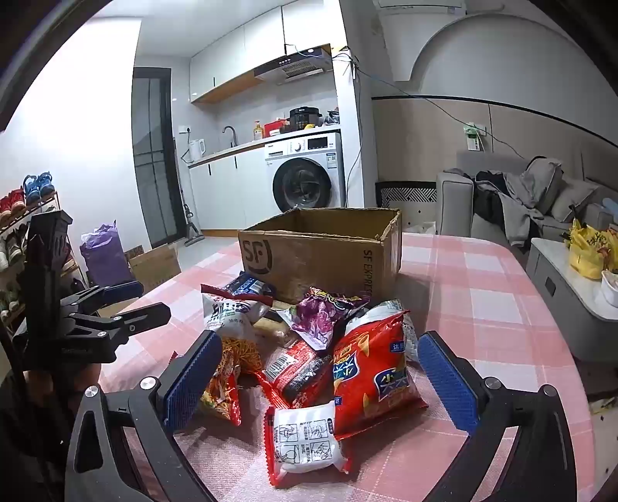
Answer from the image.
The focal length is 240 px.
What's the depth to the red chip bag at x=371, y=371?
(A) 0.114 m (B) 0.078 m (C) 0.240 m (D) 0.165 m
(D)
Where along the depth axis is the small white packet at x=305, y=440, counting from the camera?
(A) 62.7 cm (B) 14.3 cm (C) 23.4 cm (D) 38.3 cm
(B)
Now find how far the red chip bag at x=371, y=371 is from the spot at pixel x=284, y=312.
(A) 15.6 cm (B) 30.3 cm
(A)
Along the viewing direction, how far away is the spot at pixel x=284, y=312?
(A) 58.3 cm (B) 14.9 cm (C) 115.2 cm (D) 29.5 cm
(D)
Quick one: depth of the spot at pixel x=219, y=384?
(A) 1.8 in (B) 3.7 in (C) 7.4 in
(C)
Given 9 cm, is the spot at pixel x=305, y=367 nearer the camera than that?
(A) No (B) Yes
(A)
